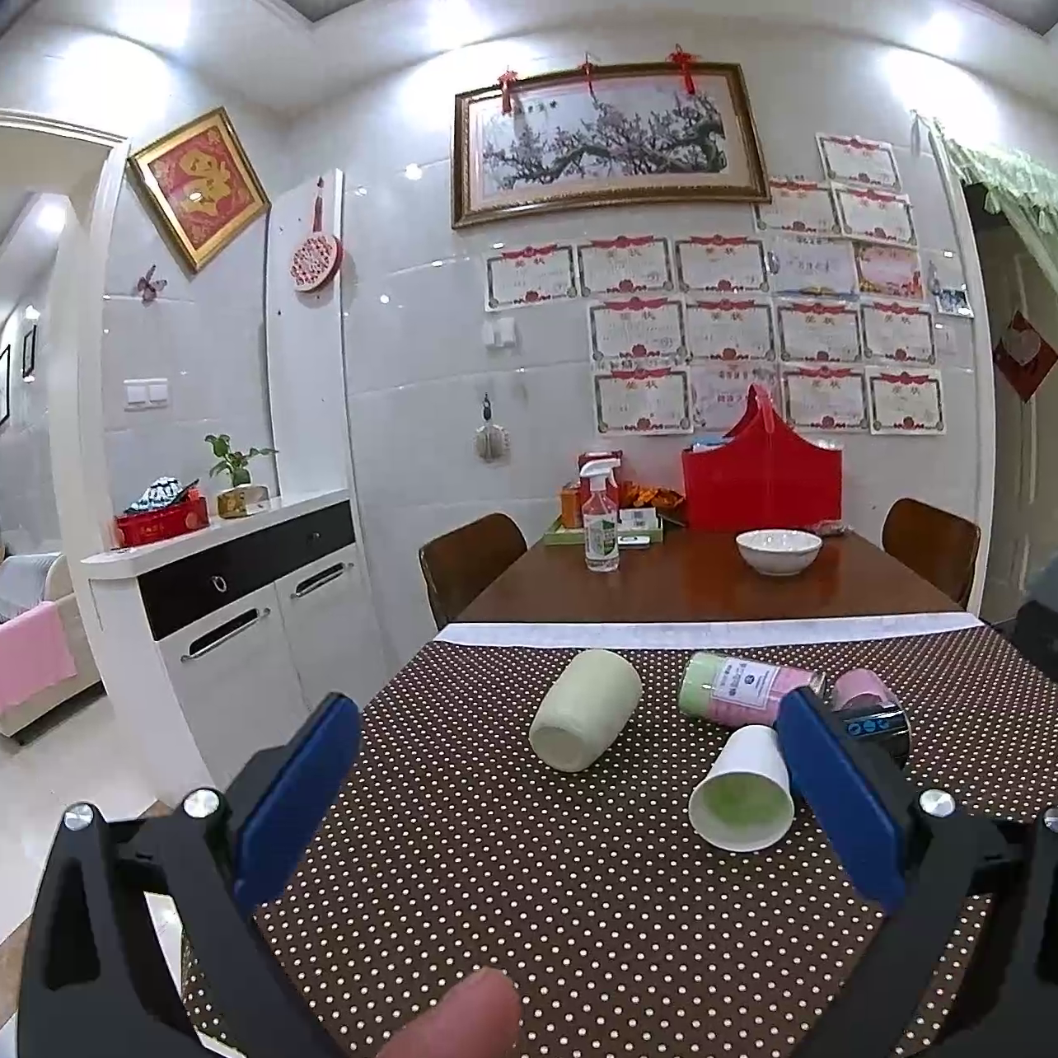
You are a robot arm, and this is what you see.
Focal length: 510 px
If this photo were printed on thin paper and viewed from the back against a light, which side would the white paper cup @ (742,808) be on, right or left?
Answer: Left.
To tow the white paper cup closer to the centre of the photo, which side of it should the rope be tied to, left or right?
Answer: Left.
